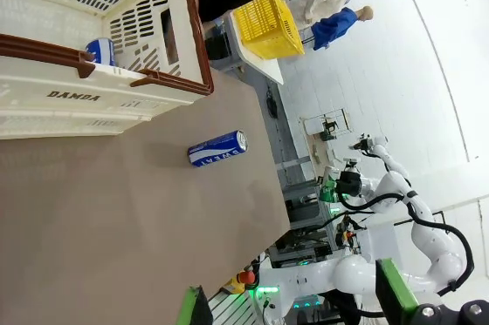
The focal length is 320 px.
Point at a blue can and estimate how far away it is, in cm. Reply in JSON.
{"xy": [230, 145], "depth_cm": 69.1}
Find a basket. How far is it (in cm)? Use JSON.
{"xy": [265, 20], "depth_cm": 122.4}
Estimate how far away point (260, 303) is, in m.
1.06
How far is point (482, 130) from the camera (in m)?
3.66
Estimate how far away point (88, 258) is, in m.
0.39
